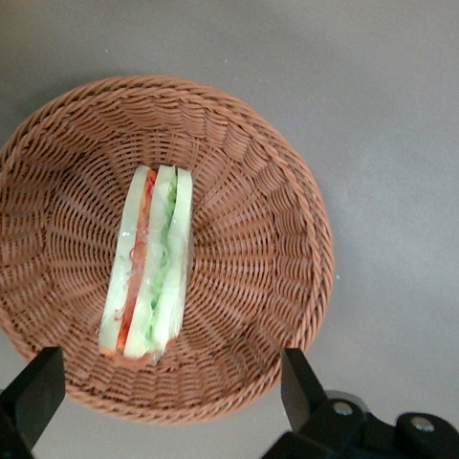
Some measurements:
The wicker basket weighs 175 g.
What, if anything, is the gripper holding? The gripper is not holding anything.
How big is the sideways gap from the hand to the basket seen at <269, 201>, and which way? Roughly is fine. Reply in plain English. The left-right offset of the basket seen at <269, 201> with respect to the end effector is 7cm right.
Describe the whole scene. A round brown wicker basket sits on a plain grey surface, with a sandwich with white, red and green layers lying inside it. Black gripper fingers are visible at the bottom edge of the view.
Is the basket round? Yes, it is round.
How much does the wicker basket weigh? 175 g
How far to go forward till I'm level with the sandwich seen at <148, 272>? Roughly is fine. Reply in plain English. Counting only the direction the gripper points, the sandwich seen at <148, 272> is ahead of the jaw tips by 9cm.
